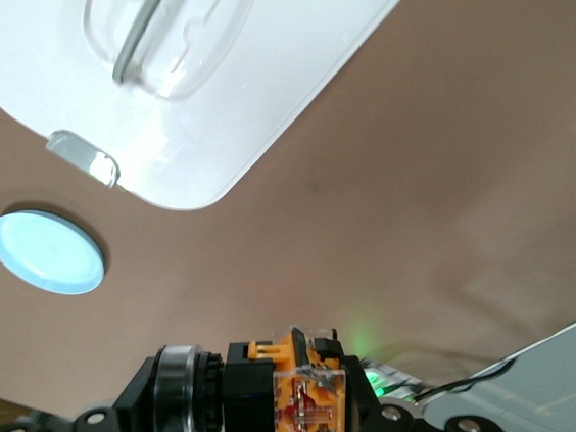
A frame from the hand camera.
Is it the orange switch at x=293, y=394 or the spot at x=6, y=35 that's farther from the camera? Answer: the spot at x=6, y=35
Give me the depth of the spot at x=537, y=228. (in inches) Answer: about 21.9 inches
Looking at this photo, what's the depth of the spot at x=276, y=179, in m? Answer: about 0.536 metres
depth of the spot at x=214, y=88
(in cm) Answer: about 30.8 centimetres
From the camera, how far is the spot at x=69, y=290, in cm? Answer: about 70.5 centimetres
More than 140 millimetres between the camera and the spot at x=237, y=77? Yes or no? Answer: yes
